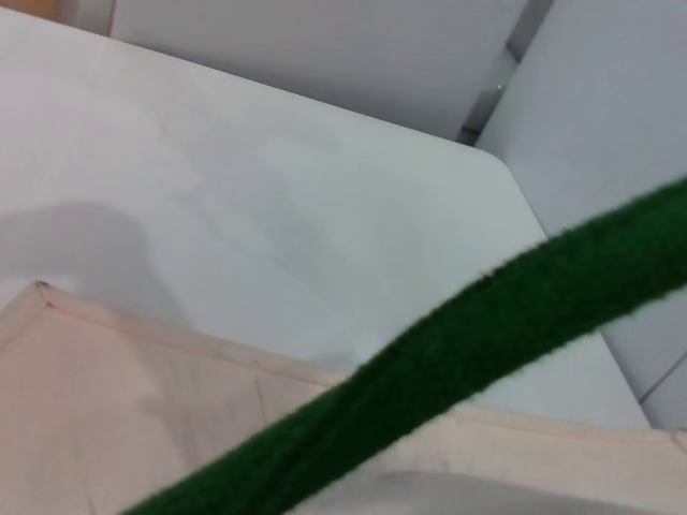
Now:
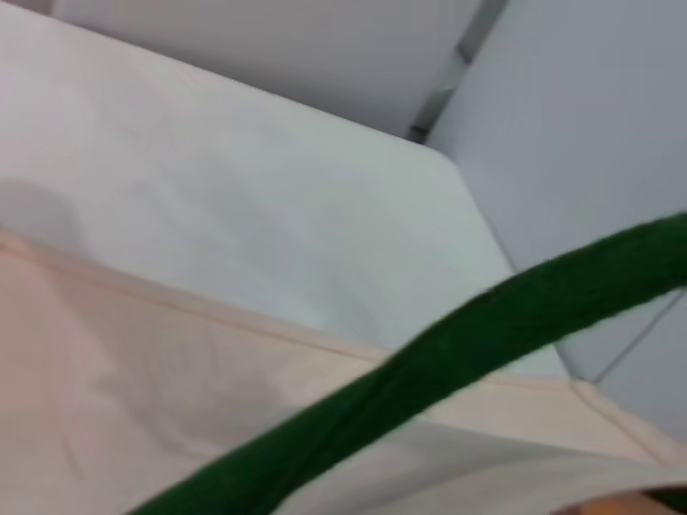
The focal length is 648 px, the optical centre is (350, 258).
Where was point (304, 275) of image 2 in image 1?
[352, 281]
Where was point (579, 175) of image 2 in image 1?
[633, 174]
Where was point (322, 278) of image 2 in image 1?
[370, 284]
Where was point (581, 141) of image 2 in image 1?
[634, 139]
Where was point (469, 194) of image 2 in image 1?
[521, 195]
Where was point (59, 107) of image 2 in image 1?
[120, 125]
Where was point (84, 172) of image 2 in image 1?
[143, 187]
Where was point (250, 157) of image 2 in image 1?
[300, 166]
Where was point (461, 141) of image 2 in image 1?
[512, 141]
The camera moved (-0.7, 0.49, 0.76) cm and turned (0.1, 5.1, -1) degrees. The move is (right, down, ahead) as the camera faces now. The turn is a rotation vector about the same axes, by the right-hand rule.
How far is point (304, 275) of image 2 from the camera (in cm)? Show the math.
In image 1: (352, 281)
Lens distortion: small
Without the rotation = (352, 281) rotated by (-0.1, -5.1, 1) degrees = (294, 282)
Disparity in x = 294 − 304 = -10 px
Pixels from centre = 294 − 350 = -56 px
Depth = (focal length × move right − pixels from centre × move ahead) ÷ disparity = (648 × (-0.7) − (-56) × 0.76) ÷ (-10) = (-453.6 − (-42.56)) ÷ (-10) = -411.04 ÷ (-10) = 41.1 cm
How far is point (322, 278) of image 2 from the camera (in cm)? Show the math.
In image 1: (370, 284)
Lens distortion: small
Without the rotation = (370, 284) rotated by (-0.1, -5.1, 1) degrees = (312, 285)
Disparity in x = 312 − 322 = -10 px
Pixels from centre = 312 − 350 = -38 px
Depth = (focal length × move right − pixels from centre × move ahead) ÷ disparity = (648 × (-0.7) − (-38) × 0.76) ÷ (-10) = (-453.6 − (-28.88)) ÷ (-10) = -424.72 ÷ (-10) = 42.5 cm
